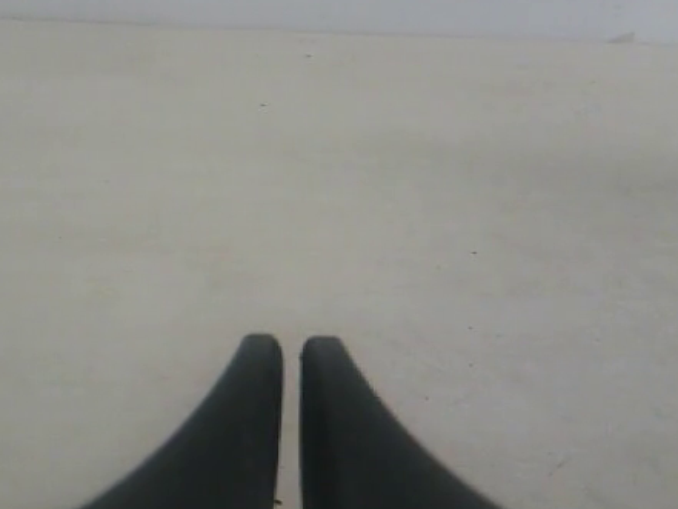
How far off is the point at <119, 423> from whoever took this picture?

12.3 inches.

Estimate how far from the lens the point at <86, 259> is.

15.4 inches.

Compute the norm of the vector from the point at <440, 403> to the point at <86, 259>.

7.6 inches.

Out of the point at <2, 48> and the point at <146, 256>, which one is the farther away?

The point at <2, 48>.

Checking: how far is the point at <440, 403> from my camera right now?

13.2 inches.

Guess how far the point at <5, 168> is from the lens.

17.7 inches.

